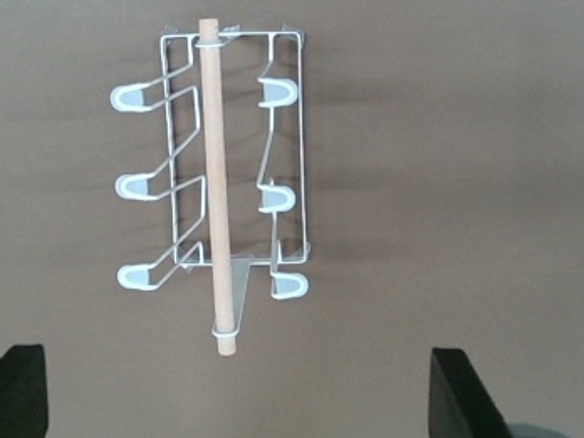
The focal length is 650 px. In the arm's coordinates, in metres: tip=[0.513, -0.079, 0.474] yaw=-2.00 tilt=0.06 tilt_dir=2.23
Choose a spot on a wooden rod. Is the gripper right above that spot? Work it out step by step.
Wooden rod: pixel (208, 26)
Going straight down, the gripper lands at: (282, 135)
Gap right in the picture ~ -0.045 m
Gap up in the picture ~ 0.100 m
Picture right, in the arm's axes = (cos(yaw), sin(yaw)) = (cos(-2.00), sin(-2.00)) = (-0.416, -0.909)
Picture up, in the arm's axes = (-sin(yaw), cos(yaw)) = (0.909, -0.416)
Move = gap right * picture right + gap up * picture up = -0.045 * (-0.416, -0.909) + 0.100 * (0.909, -0.416) = (0.110, -0.001) m
New position = tip + move = (0.513, -0.079) + (0.110, -0.001) = (0.623, -0.080) m
Distance to move = sqrt(0.110**2 + (-0.001)**2) = 0.110 m
Lined up (within 0.02 m)? 0.110 >= 0.02, so no
